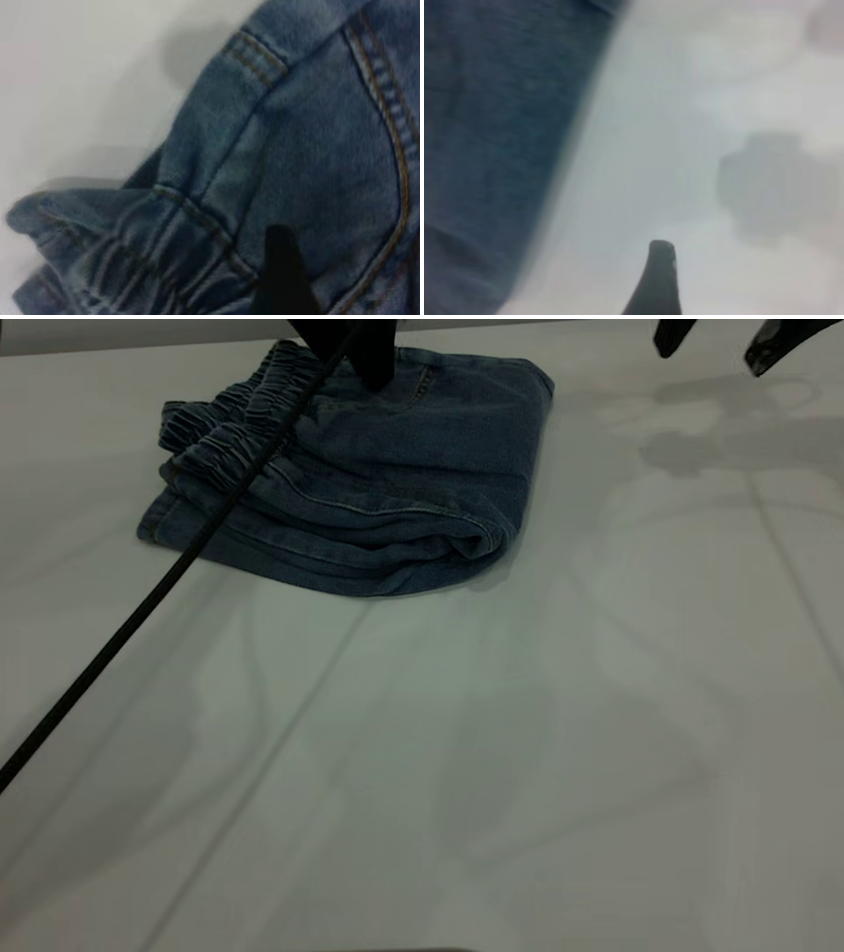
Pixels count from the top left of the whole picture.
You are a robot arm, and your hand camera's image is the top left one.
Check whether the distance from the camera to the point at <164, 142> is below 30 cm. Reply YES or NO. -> YES
